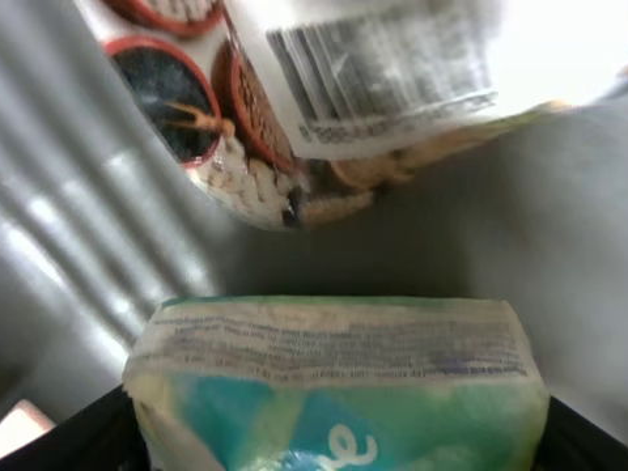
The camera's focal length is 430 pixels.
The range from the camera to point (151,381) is 7.2cm.
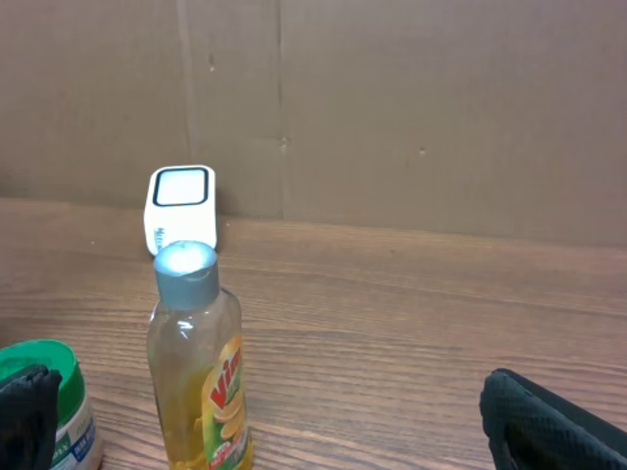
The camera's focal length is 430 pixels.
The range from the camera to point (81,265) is 51.7cm.
